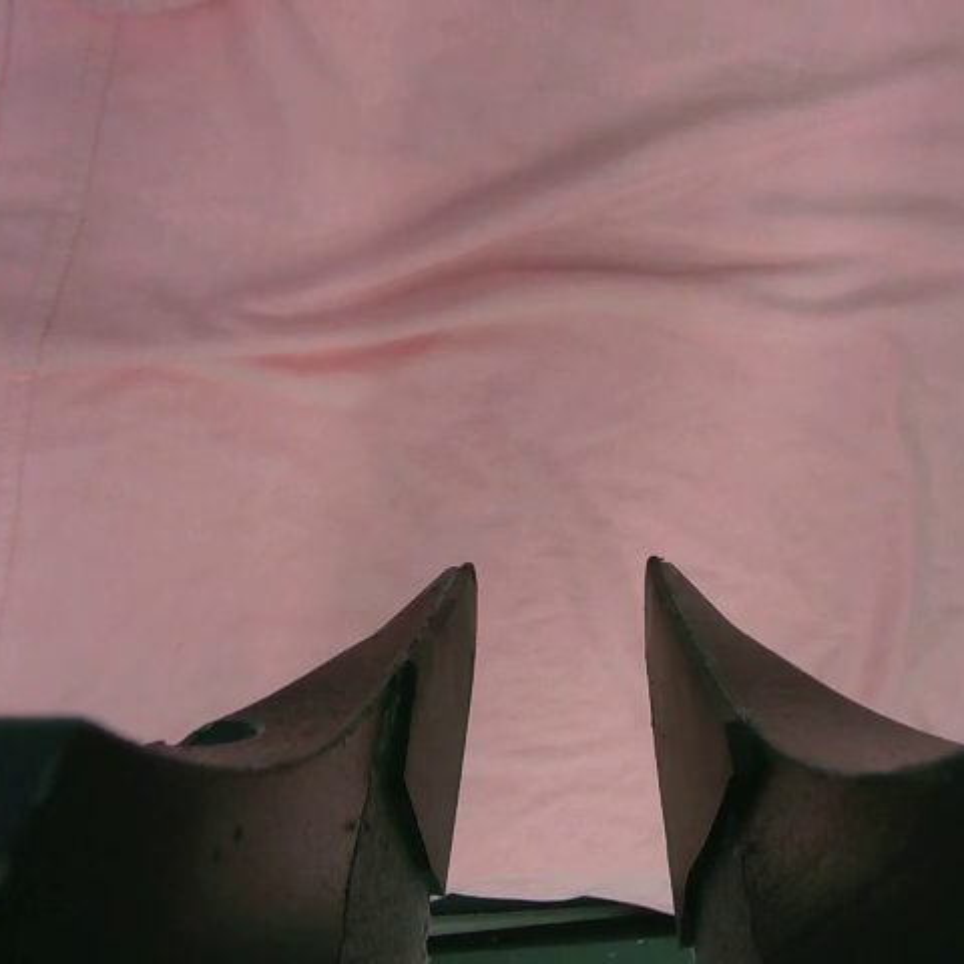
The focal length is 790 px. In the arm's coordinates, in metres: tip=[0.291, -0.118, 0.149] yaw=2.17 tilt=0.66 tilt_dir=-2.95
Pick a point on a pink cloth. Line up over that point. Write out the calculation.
Pink cloth: pixel (324, 302)
Going straight down, the gripper lands at: (446, 435)
Error right in the picture ≈ -0.037 m
Error up in the picture ≈ 0.046 m
Picture right, in the arm's axes = (cos(yaw), sin(yaw)) = (cos(2.17), sin(2.17)) = (-0.564, 0.826)
Picture up, in the arm's axes = (-sin(yaw), cos(yaw)) = (-0.826, -0.564)
Move = error right * picture right + error up * picture up = -0.037 * (-0.564, 0.826) + 0.046 * (-0.826, -0.564) = (-0.017, -0.057) m
New position = tip + move = (0.291, -0.118) + (-0.017, -0.057) = (0.274, -0.175) m
Length of the move = sqrt((-0.017)^2 + (-0.057)^2) = 0.059 m
Lined up before the move (within 0.02 m)? 0.059 >= 0.02, so no
